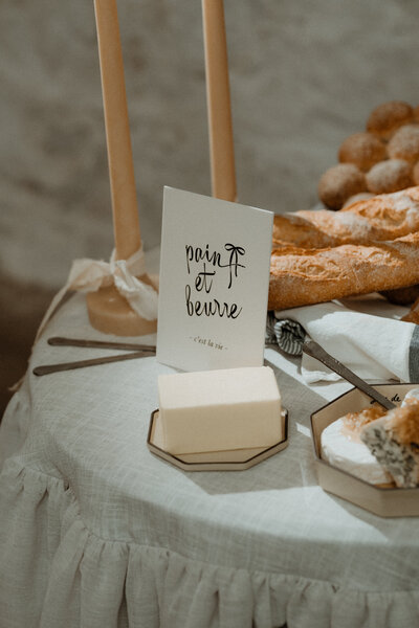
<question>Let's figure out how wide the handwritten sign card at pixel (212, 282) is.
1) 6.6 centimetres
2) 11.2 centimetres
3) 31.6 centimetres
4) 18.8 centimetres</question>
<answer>2) 11.2 centimetres</answer>
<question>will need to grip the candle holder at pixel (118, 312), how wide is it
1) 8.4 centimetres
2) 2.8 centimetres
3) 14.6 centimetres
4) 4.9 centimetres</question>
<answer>1) 8.4 centimetres</answer>
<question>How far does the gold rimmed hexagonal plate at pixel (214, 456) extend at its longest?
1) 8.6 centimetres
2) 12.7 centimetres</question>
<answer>2) 12.7 centimetres</answer>
